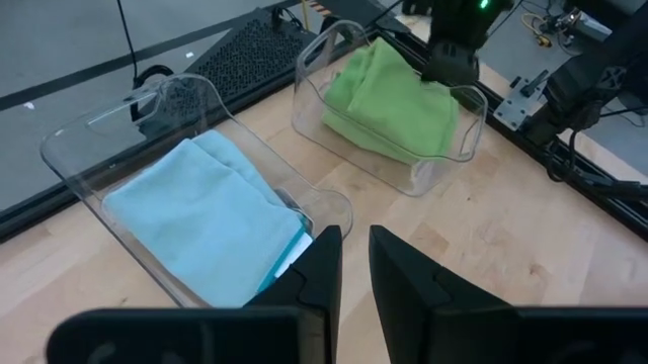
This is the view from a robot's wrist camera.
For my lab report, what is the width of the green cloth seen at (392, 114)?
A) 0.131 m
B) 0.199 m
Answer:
A
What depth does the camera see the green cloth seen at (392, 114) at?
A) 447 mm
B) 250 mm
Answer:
A
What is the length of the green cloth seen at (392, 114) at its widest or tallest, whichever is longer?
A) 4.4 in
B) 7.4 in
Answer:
B
